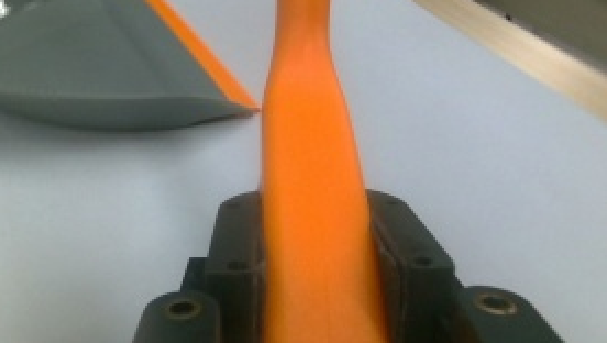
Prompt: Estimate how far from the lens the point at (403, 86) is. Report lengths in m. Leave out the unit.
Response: 0.293

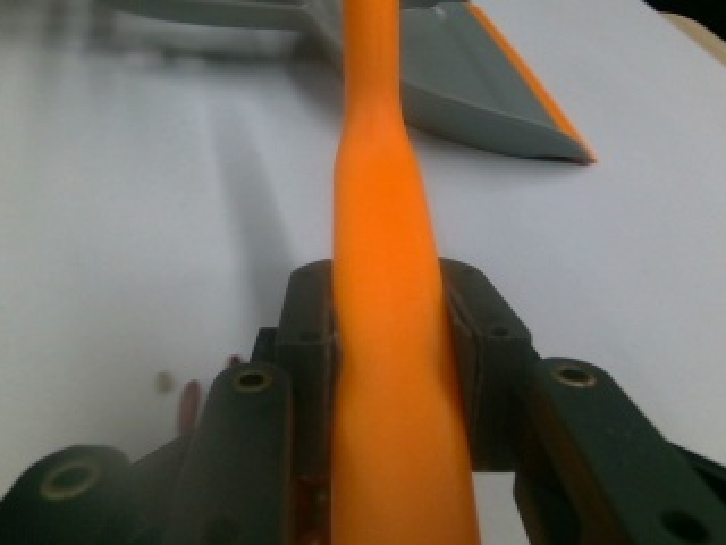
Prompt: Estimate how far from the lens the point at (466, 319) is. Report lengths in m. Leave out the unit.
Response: 0.082

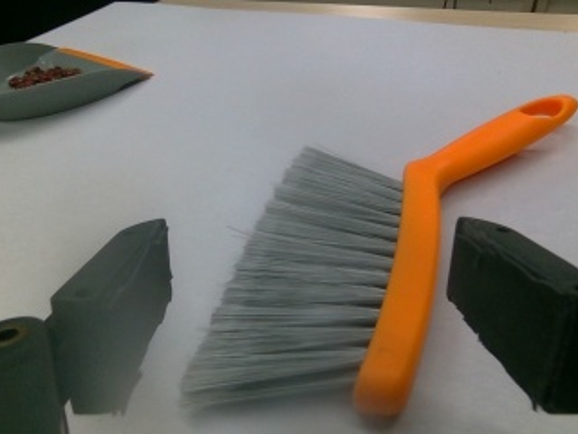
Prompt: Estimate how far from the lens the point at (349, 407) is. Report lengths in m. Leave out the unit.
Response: 0.131

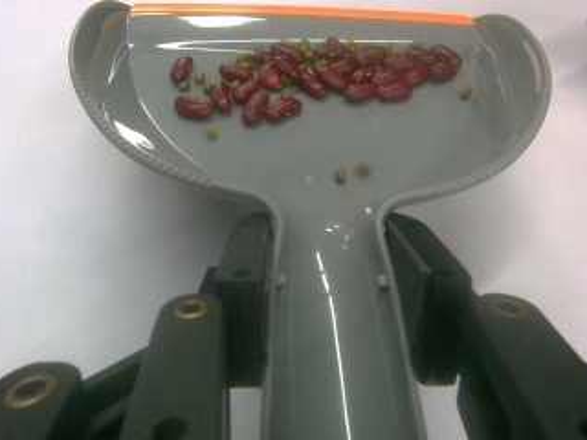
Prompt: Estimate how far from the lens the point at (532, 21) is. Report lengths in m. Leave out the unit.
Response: 0.328

